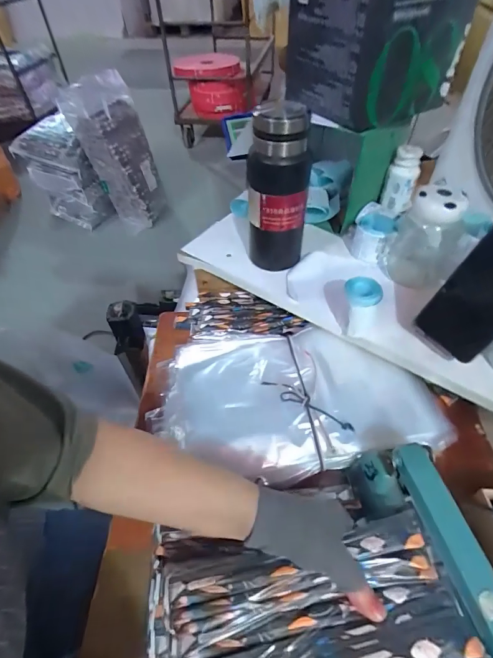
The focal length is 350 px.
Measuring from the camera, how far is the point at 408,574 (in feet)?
1.011

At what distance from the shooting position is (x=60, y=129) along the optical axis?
146.9 cm

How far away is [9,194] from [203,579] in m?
1.983

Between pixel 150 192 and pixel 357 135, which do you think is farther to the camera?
pixel 150 192

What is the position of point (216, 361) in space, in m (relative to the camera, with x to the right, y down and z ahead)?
(-0.042, 0.046, 0.500)

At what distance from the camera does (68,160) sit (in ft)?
5.016

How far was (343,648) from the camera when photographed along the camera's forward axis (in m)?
0.275

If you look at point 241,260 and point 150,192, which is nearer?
point 241,260

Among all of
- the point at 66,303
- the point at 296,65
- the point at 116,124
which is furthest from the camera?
the point at 66,303

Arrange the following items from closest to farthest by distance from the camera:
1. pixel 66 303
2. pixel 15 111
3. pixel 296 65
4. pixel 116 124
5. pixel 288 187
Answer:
pixel 288 187, pixel 296 65, pixel 116 124, pixel 66 303, pixel 15 111

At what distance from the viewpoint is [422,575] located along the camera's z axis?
0.307 metres

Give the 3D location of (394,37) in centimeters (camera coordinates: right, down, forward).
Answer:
(17.3, -34.1, 41.2)

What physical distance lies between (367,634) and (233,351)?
1.097ft

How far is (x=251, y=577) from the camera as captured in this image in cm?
31.2

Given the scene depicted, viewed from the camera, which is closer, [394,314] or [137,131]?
[394,314]

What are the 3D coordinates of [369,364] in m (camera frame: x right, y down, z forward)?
(0.186, 0.054, 0.531)

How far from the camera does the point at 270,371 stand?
18.97 inches

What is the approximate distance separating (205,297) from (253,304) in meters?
0.085

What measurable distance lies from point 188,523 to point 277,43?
8.197ft

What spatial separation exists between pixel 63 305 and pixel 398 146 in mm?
1676

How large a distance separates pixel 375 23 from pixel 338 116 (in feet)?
0.346

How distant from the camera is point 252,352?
510mm

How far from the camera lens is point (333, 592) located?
11.95 inches
